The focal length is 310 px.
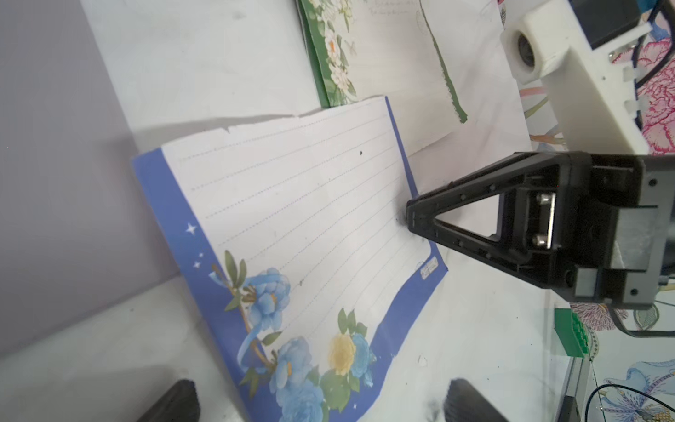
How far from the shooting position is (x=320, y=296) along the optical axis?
134 millimetres

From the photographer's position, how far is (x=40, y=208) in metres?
0.076

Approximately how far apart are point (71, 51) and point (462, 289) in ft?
0.844

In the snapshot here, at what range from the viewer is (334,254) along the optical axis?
145 mm

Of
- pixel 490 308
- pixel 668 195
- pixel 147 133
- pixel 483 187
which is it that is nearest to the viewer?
pixel 147 133

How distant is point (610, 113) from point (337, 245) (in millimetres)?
135

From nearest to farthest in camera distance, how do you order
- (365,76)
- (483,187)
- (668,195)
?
(668,195), (483,187), (365,76)

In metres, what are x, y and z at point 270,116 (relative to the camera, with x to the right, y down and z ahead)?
(-0.030, -0.039, 0.137)

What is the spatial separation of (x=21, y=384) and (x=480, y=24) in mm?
523

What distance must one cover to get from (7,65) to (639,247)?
0.222 m

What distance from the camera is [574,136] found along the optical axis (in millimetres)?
172

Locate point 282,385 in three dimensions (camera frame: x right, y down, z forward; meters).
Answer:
(-0.021, 0.062, 0.113)

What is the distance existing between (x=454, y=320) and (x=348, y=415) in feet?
0.403

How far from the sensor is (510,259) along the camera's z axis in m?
0.170

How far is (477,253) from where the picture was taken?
17.7cm

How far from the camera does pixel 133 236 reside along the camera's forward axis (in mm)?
90

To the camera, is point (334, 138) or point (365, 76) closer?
point (334, 138)

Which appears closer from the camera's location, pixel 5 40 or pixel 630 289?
pixel 5 40

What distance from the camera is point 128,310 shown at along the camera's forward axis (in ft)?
0.283

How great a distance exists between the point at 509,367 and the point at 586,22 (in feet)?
0.857

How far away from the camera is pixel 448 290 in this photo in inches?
9.00

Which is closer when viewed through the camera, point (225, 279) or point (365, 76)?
point (225, 279)

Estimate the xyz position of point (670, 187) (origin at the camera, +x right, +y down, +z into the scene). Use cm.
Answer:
(12.9, -0.8, 12.7)
